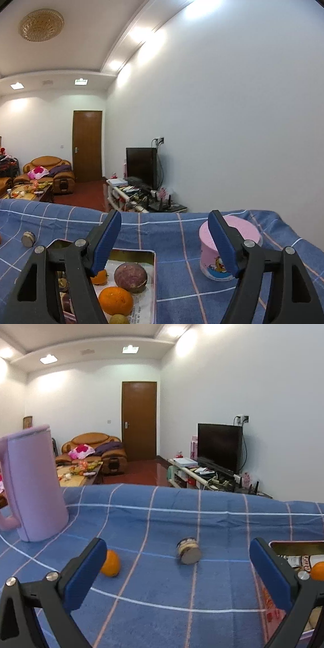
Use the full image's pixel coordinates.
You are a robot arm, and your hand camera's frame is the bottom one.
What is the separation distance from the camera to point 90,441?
348.5cm

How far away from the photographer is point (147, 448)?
4382 mm

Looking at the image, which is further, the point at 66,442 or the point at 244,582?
the point at 66,442

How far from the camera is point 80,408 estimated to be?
139.18 inches

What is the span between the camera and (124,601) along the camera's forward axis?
0.176 m

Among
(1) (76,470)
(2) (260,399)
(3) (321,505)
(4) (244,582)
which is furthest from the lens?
(1) (76,470)

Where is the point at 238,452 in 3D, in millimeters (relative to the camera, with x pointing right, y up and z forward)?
(681, 308, 1413)

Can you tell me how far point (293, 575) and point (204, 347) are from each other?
2.731 meters

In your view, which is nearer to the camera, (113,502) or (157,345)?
(113,502)

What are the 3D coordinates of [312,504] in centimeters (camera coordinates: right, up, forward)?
(31.8, -3.9, 26.1)

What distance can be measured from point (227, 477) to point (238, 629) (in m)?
1.522

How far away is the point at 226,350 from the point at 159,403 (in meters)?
2.782

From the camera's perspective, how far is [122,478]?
10.155 ft

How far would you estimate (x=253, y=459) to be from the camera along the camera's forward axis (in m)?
1.411

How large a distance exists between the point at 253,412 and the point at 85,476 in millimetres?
1801

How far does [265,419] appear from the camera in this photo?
118.9 cm

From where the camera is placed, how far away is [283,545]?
0.647 feet
